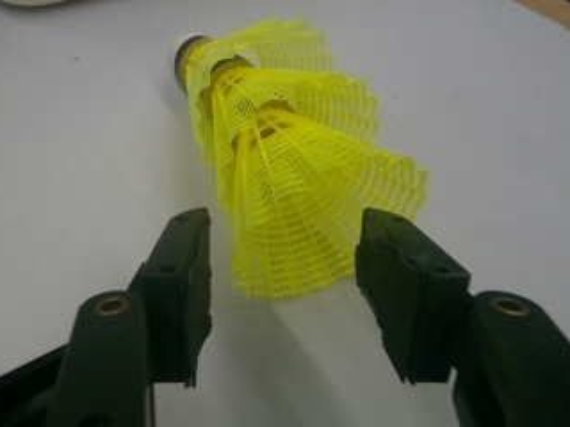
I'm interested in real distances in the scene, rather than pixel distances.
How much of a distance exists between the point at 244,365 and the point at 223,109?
8.1 cm

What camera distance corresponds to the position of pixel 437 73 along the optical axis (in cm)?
23.2

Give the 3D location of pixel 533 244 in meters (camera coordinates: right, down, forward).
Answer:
(0.103, 0.013, 0.169)

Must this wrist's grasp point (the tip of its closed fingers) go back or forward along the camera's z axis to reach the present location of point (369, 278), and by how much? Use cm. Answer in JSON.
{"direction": "back", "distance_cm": 1.8}

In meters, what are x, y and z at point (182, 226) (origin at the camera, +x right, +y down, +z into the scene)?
(-0.024, 0.003, 0.089)

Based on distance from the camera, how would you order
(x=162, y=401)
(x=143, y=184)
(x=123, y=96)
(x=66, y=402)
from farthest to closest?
(x=123, y=96)
(x=143, y=184)
(x=162, y=401)
(x=66, y=402)

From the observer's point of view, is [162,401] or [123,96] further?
[123,96]

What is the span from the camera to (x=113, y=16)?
22.0 centimetres

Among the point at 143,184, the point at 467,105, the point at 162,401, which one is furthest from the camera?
the point at 467,105

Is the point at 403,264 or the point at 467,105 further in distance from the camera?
the point at 467,105

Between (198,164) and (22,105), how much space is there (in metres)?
0.091

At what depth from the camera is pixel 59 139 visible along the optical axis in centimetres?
16.3

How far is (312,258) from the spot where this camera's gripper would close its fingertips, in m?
0.036

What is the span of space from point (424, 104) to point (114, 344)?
20.2cm

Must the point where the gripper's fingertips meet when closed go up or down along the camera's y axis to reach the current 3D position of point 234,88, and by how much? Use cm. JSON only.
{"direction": "up", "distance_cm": 4.8}

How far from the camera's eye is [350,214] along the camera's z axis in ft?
0.492

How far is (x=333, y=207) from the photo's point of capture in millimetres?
150

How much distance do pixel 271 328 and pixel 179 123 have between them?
10.5cm

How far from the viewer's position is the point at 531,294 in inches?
6.10

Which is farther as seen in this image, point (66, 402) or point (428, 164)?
point (428, 164)

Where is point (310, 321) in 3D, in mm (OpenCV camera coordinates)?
(9, 37, 135)

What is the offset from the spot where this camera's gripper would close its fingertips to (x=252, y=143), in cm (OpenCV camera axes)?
(-1.0, -3.1, 1.0)

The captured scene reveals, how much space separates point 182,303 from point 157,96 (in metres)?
0.147

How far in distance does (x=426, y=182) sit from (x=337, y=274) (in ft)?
0.219

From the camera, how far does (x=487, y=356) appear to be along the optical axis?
64 millimetres

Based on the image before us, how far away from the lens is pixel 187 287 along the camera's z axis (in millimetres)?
71

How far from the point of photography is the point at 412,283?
3.00 inches
